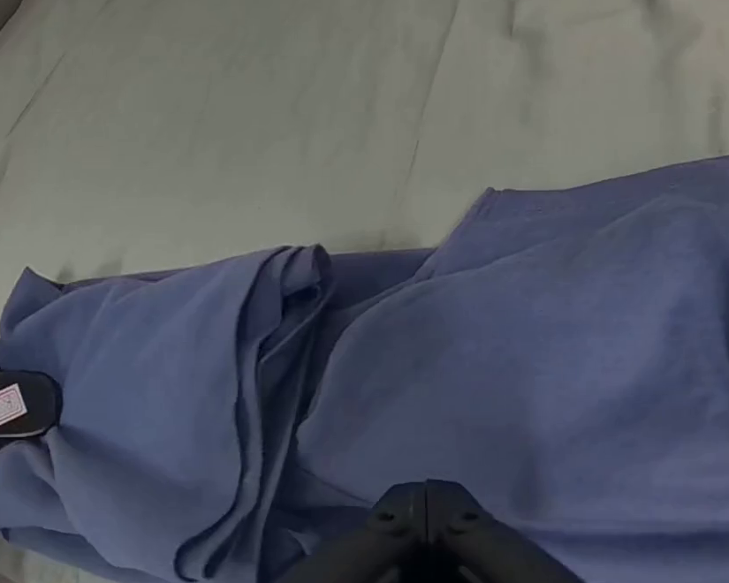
The scene depth at the point at column 558, row 71 is 24 cm.
The scene depth at the point at column 649, row 536 is 12 cm.
The scene depth at the point at column 593, row 63 is 23 cm.
The scene depth at the point at column 710, row 1 is 23 cm.
The scene depth at the point at column 277, row 86 is 31 cm.
The scene depth at the point at column 542, row 56 is 24 cm.
From where the picture was taken, the point at column 725, row 461 is about 11 cm away.
The distance from the point at column 649, row 536 to the point at column 593, row 63 is 23 cm.
